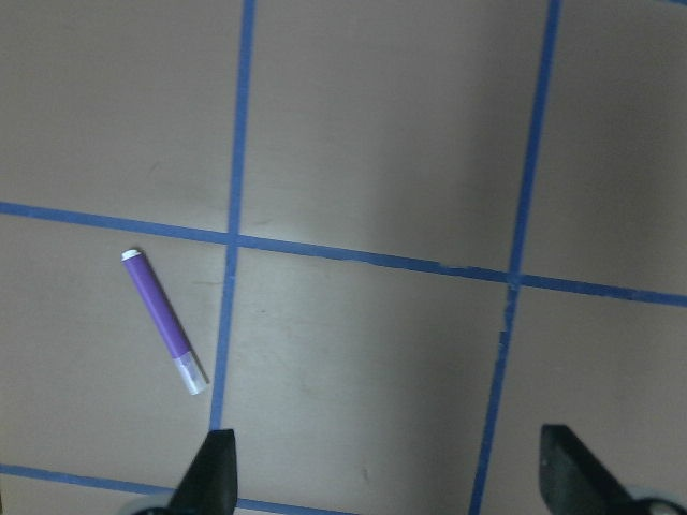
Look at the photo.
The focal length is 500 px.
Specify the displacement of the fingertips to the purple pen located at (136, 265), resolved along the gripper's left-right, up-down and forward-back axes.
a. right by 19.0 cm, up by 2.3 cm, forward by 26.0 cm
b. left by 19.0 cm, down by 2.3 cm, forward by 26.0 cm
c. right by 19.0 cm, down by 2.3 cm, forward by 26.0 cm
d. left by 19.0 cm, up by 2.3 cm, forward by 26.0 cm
d. left by 19.0 cm, up by 2.3 cm, forward by 26.0 cm

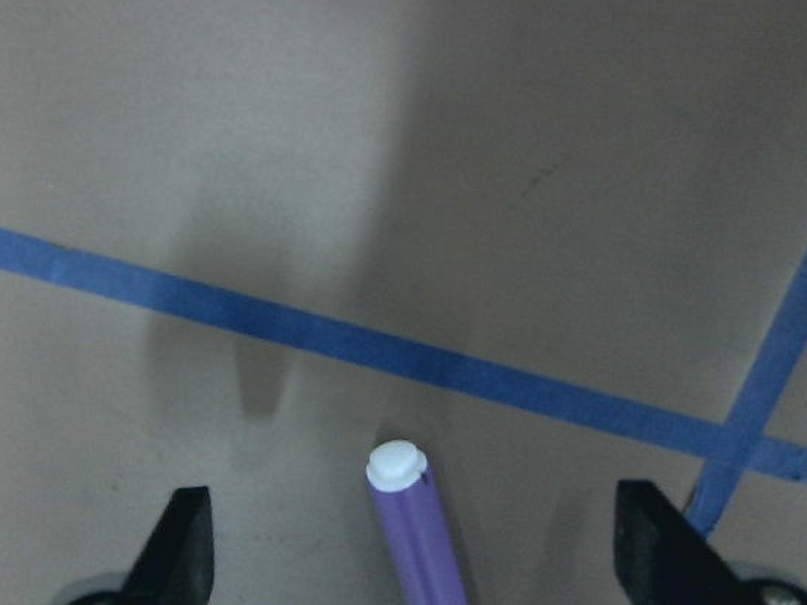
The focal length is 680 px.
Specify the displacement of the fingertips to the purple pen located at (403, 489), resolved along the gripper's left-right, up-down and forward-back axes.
Left by 0.1 cm, up by 0.2 cm, forward by 0.1 cm

